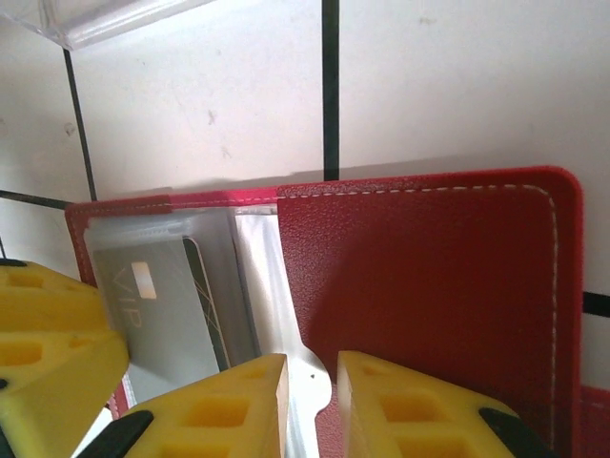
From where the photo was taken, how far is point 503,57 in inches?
2.43

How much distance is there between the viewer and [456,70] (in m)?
0.07

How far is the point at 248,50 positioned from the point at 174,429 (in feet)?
0.26

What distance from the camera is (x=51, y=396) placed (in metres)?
0.10

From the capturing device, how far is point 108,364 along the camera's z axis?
11.4 cm

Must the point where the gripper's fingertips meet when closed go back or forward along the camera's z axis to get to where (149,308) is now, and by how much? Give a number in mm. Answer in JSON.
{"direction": "forward", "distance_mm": 18}

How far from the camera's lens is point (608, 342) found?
6.4cm

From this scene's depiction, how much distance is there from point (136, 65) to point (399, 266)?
0.09 metres

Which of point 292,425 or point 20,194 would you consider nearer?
point 292,425

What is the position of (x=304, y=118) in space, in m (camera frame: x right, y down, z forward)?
(0.000, -0.026, 0.084)

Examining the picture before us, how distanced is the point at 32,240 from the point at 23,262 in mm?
49

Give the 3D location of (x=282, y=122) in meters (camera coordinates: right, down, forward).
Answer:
(-0.005, -0.026, 0.087)

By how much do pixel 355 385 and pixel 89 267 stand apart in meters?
0.12

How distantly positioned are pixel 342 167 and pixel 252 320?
0.166ft

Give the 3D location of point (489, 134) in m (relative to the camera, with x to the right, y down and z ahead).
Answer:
(0.032, -0.017, 0.066)

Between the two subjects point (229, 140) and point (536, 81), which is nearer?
point (536, 81)

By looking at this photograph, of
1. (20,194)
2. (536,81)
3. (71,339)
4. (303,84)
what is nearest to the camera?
(536,81)

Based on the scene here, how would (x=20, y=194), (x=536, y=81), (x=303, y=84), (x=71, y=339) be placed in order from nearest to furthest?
(x=536, y=81)
(x=303, y=84)
(x=71, y=339)
(x=20, y=194)

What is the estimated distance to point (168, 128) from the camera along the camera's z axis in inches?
4.26

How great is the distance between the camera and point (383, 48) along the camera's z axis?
2.80 inches

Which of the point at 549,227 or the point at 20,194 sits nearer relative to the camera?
the point at 549,227

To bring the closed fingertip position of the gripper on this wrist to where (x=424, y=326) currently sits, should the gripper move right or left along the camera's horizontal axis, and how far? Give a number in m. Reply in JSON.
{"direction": "right", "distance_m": 0.023}

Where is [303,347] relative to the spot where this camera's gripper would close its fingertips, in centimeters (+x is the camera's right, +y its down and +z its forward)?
(-0.2, -0.4, 0.5)

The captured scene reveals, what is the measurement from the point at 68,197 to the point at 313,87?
0.12m

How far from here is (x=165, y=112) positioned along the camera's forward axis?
107mm

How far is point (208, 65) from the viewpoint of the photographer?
0.310ft

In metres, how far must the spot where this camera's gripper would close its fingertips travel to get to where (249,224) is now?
0.04
